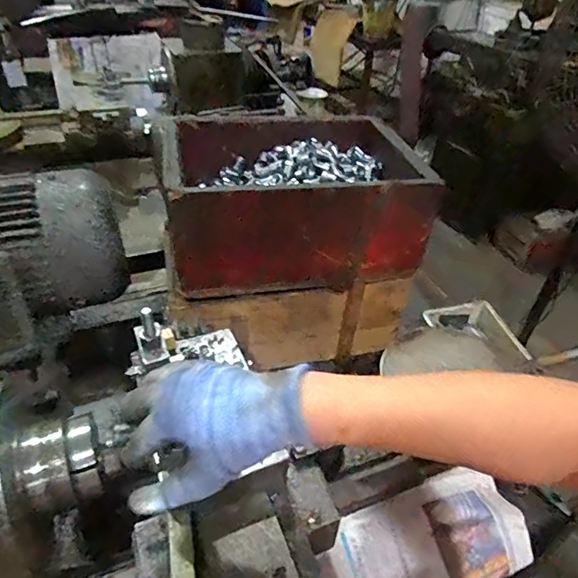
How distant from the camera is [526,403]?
309 mm

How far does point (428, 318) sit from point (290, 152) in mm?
373

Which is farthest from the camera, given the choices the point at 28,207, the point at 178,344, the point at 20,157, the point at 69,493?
the point at 20,157

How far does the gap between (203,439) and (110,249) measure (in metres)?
0.397

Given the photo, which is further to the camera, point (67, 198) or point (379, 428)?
point (67, 198)

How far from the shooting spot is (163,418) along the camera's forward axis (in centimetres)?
31.3

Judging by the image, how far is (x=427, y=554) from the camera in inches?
21.41

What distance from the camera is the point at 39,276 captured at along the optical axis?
1.977 feet

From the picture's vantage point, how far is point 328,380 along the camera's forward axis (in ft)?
1.087

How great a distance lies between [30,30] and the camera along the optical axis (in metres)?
2.353

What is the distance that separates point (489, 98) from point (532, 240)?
2.530 feet

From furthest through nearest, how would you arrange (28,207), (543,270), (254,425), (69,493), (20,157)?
1. (543,270)
2. (20,157)
3. (28,207)
4. (69,493)
5. (254,425)

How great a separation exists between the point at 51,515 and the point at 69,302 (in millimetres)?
333

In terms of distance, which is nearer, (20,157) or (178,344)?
(178,344)

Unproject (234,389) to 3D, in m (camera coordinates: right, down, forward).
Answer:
(-0.037, 0.068, 0.321)

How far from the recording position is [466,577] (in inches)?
21.27

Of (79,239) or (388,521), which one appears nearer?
(388,521)

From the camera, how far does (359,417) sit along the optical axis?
312 millimetres

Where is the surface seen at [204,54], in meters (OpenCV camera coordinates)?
(-0.218, -0.605, 1.222)

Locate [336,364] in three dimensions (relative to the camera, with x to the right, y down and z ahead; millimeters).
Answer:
(80, 127, 798)

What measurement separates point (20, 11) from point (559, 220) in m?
2.859

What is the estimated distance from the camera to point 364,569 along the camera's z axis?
20.68 inches

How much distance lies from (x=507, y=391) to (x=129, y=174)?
1372 mm
